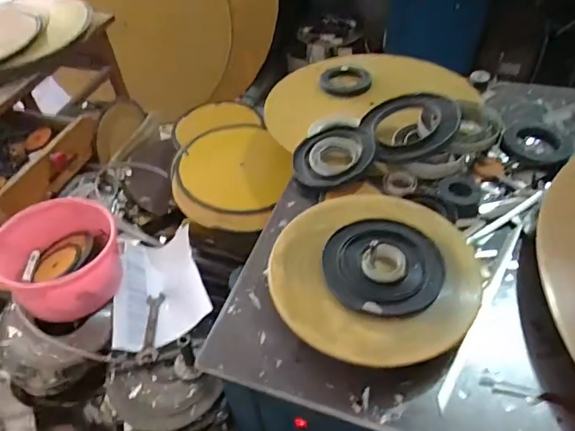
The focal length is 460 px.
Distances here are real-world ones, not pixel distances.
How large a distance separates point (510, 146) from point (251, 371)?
0.672 meters

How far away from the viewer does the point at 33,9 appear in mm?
1403

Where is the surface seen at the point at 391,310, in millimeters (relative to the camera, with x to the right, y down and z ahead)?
(137, 126, 617)

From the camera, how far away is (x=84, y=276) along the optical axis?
2.698 feet

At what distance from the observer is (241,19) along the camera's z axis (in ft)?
6.945

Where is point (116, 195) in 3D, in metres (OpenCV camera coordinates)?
(-0.436, -0.050, 1.177)

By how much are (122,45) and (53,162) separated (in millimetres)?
1384

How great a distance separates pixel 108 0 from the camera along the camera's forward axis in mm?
2140

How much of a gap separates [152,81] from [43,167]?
1390mm

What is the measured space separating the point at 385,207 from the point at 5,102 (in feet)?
3.518

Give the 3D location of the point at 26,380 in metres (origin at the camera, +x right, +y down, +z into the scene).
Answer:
(-0.510, 0.323, 0.897)

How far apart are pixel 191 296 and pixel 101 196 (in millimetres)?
395

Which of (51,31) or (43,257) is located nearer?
(43,257)

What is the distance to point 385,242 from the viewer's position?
66.7cm

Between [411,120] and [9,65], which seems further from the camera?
[9,65]

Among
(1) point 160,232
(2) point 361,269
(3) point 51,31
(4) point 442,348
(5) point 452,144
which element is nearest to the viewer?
(4) point 442,348

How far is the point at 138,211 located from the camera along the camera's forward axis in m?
1.193

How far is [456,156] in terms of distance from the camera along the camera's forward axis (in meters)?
0.879

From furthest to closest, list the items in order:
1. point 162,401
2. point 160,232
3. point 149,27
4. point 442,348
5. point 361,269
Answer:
1. point 149,27
2. point 160,232
3. point 162,401
4. point 361,269
5. point 442,348

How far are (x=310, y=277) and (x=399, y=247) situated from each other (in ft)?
0.440

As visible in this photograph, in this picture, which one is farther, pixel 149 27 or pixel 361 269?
pixel 149 27

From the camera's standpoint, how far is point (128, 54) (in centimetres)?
229.0

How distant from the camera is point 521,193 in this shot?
2.666 feet
